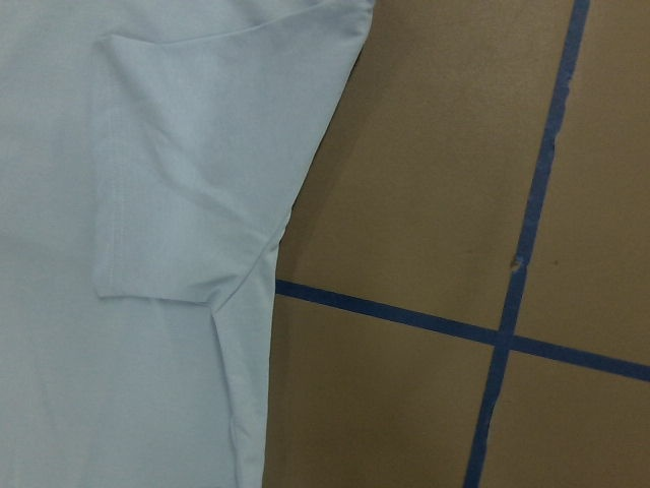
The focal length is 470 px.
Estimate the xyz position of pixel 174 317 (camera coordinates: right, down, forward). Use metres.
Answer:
(-0.100, 0.049, 0.308)

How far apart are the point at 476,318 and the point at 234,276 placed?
0.156 metres

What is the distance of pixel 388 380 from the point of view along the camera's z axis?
29.5cm

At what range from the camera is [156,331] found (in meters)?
0.308

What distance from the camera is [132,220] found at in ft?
1.044

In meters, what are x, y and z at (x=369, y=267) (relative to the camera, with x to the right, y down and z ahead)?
(0.028, 0.016, 0.302)

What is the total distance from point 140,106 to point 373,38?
0.544ft

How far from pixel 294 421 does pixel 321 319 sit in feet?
0.218

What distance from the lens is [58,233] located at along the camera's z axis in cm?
32.4

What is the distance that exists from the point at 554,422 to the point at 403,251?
13.6 centimetres

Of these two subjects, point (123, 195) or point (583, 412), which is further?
point (123, 195)

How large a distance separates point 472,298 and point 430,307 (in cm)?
2.7

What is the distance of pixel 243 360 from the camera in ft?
0.989

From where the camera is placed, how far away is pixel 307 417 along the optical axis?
0.298 meters

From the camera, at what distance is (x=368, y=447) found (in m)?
0.293

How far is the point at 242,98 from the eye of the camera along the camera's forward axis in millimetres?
317

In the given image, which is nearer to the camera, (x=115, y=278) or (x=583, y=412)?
(x=583, y=412)

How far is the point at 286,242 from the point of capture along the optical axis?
0.306 meters

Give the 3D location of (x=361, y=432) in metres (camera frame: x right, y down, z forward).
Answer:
(0.022, 0.119, 0.294)

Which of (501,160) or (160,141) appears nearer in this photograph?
(501,160)

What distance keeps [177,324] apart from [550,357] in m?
0.236
